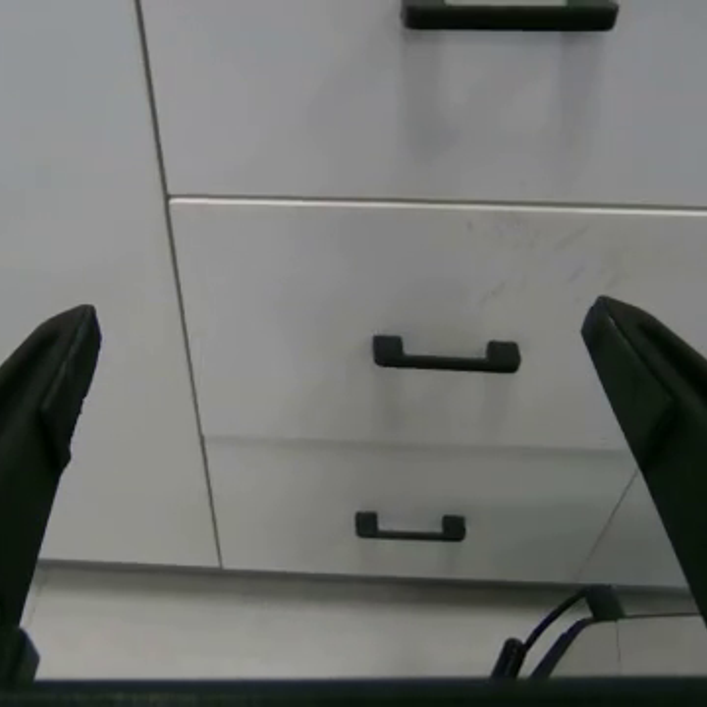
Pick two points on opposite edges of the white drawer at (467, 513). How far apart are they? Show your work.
Real span ≈ 34.8 cm
Endpoints: (217, 507), (607, 517)
Span in the image = √((607 - 217)² + (517 - 507)²) = 390 px
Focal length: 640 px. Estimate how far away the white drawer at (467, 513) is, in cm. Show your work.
Distance = focal length × real span / span in the image = 640 × 34.8 / 390 = 57.1 cm
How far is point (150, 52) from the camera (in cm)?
33.6
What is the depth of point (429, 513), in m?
0.570
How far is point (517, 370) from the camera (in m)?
0.461
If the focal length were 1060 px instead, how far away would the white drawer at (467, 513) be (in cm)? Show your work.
Distance = focal length × real span / span in the image = 1060 × 34.8 / 390 = 94.6 cm
